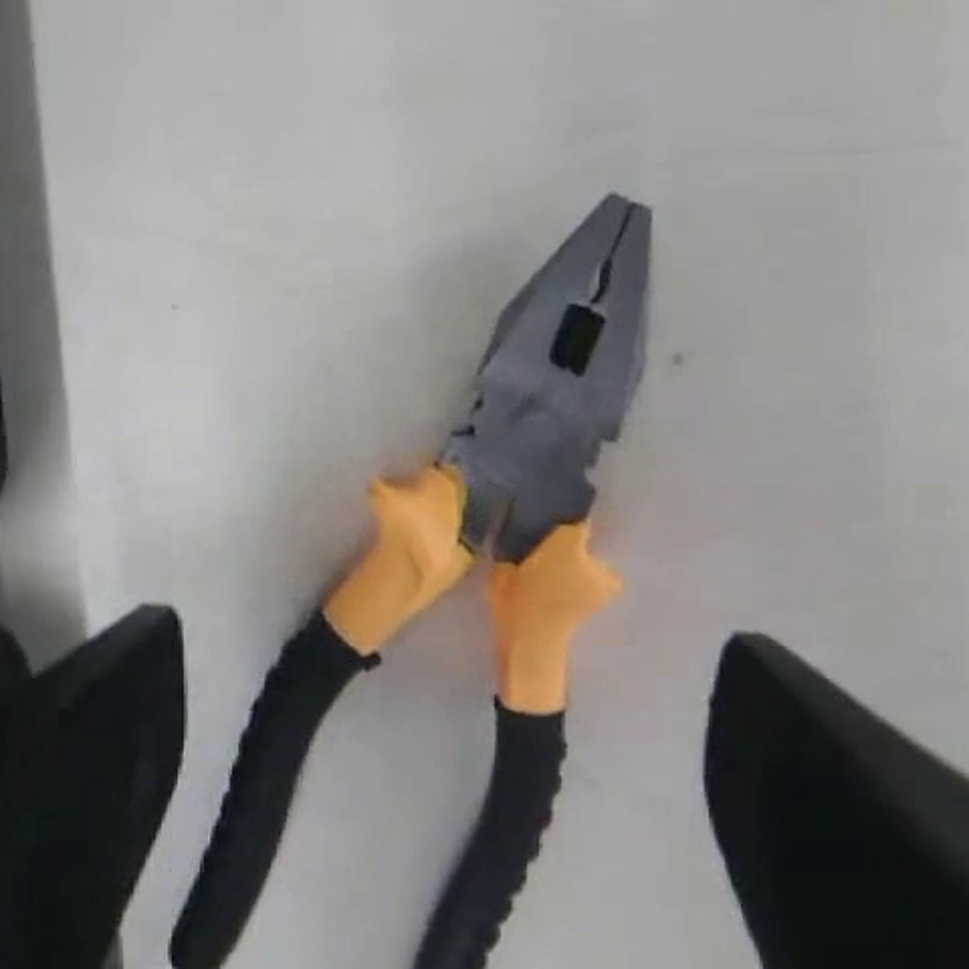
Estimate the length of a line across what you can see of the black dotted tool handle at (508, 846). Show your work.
Physical size ≈ 1.2 cm
Opposite edges: (472, 835), (536, 855)
Size in the image = √((536 − 472)² + (855 − 835)²) = 67 px
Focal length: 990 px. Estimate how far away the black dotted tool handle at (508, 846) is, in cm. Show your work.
Distance = focal length × physical size ÷ size in the image = 990 × 1.2 ÷ 67 = 17.7 cm
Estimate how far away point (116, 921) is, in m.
0.103
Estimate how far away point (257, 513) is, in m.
0.180
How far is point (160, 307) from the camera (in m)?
0.177
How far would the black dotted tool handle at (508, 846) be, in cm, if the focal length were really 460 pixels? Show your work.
Distance = focal length × physical size ÷ size in the image = 460 × 1.2 ÷ 67 = 8.2 cm
